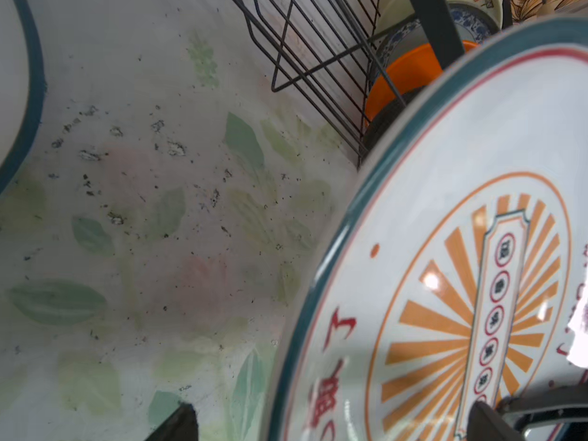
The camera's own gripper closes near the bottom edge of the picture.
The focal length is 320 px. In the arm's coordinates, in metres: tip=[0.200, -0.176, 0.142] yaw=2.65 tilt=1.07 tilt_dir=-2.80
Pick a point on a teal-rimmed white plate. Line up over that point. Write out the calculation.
Teal-rimmed white plate: at (467, 290)
Where the gripper would land: (142, 380)
Error right in the image ≈ 0.024 m
Error up in the image ≈ 0.037 m
Image right, in the arm's axes = (cos(yaw), sin(yaw)) = (cos(2.65), sin(2.65)) = (-0.882, 0.472)
Image up, in the arm's axes = (-sin(yaw), cos(yaw)) = (-0.472, -0.882)
Move = error right × image right + error up × image up = 0.024 × (-0.882, 0.472) + 0.037 × (-0.472, -0.882) = (-0.039, -0.021) m
New position = tip + move = (0.200, -0.176) + (-0.039, -0.021) = (0.161, -0.197) m
Distance to move = √((-0.039)² + (-0.021)²) = 0.044 m
Lined up before the move (within 0.02 m)? 0.044 ≥ 0.02, so no
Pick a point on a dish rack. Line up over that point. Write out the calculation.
Dish rack: at (310, 10)
Where the gripper would land: (142, 380)
Error right in the image ≈ 0.114 m
Error up in the image ≈ 0.324 m
Image right, in the arm's axes = (cos(yaw), sin(yaw)) = (cos(2.65), sin(2.65)) = (-0.882, 0.472)
Image up, in the arm's axes = (-sin(yaw), cos(yaw)) = (-0.472, -0.882)
Move = error right × image right + error up × image up = 0.114 × (-0.882, 0.472) + 0.324 × (-0.472, -0.882) = (-0.253, -0.232) m
New position = tip + move = (0.200, -0.176) + (-0.253, -0.232) = (-0.053, -0.408) m
Distance to move = √((-0.253)² + (-0.232)²) = 0.343 m
Lined up before the move (within 0.02 m)? 0.343 ≥ 0.02, so no
